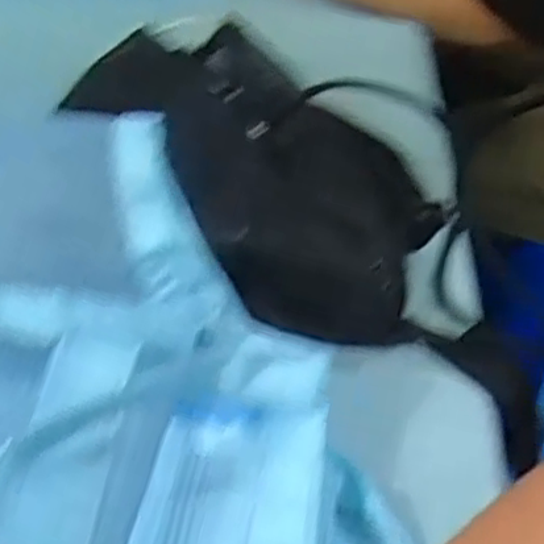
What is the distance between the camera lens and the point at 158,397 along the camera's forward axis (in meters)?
0.349

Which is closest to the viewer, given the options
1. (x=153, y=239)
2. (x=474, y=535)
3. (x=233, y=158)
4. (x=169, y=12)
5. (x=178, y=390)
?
(x=474, y=535)

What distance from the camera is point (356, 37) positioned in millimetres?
684

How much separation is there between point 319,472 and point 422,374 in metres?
0.096

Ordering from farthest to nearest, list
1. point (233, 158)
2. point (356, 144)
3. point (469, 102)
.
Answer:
point (469, 102) → point (356, 144) → point (233, 158)

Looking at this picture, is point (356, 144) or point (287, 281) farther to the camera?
point (356, 144)

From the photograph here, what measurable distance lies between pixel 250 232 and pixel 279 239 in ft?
0.047

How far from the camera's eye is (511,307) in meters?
0.817

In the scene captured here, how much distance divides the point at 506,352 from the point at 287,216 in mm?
509

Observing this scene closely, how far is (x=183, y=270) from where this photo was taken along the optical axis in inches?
15.44

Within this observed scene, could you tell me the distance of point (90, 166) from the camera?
0.391 metres

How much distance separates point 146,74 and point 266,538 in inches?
12.22

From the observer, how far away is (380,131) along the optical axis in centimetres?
50.0

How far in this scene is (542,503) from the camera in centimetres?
29.0

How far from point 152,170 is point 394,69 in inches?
14.27

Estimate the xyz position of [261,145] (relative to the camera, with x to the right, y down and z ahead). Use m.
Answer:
(-0.006, -0.068, 0.446)

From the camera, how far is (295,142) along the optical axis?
453 millimetres

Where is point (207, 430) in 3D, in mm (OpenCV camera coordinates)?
(-27, 64, 349)

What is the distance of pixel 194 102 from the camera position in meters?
0.482

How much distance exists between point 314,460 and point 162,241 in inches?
4.94

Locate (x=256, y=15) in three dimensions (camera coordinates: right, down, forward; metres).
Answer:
(-0.014, -0.221, 0.708)

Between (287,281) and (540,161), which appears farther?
(540,161)

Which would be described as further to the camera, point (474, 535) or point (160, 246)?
point (160, 246)
